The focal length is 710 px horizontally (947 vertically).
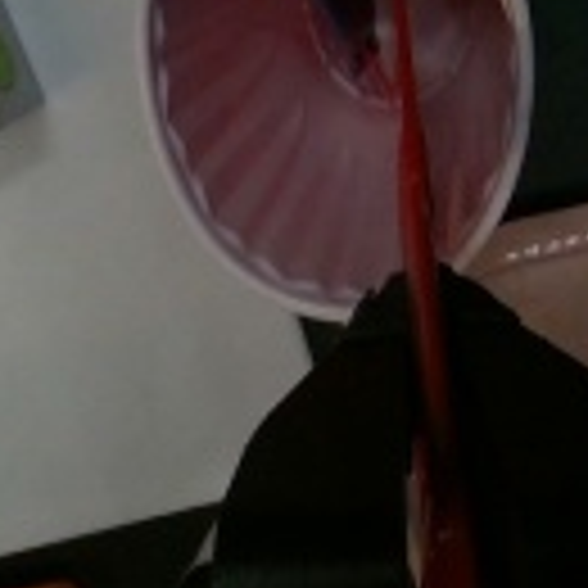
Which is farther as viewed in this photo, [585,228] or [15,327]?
[15,327]

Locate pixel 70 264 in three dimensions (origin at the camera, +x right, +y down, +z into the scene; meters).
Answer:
(-0.107, -0.011, 0.358)

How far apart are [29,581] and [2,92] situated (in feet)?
0.753

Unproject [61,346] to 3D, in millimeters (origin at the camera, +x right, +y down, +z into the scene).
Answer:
(-116, 19, 377)

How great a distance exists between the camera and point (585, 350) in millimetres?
305

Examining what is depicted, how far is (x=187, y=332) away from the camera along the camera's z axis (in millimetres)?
354

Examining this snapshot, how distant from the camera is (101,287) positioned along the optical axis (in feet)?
1.175

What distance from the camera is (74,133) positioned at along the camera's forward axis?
1.093 ft

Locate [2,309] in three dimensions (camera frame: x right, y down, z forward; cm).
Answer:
(-14.5, 0.5, 37.7)

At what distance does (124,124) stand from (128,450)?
13.4 centimetres

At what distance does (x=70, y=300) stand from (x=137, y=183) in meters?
0.064

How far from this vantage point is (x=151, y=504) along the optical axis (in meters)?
0.397

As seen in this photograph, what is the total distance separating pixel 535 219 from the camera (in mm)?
288

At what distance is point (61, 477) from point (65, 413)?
1.27 inches

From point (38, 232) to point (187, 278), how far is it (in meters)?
0.075

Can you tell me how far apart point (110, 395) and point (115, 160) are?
0.097 metres

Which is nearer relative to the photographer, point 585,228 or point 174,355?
point 585,228

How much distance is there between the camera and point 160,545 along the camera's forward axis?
1.333 ft

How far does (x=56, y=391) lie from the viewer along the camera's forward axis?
387 millimetres

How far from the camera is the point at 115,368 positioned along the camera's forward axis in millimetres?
373
